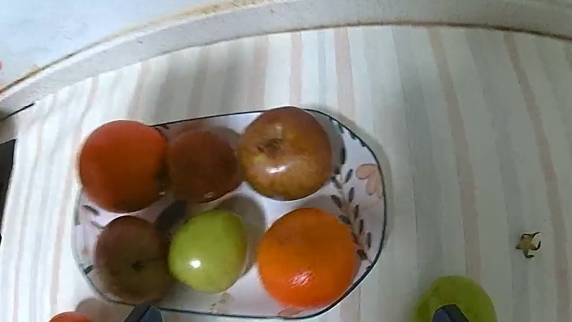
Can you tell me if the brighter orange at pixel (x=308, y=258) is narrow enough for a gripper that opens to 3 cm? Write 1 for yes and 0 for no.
0
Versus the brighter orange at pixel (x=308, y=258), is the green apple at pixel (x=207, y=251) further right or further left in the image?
left
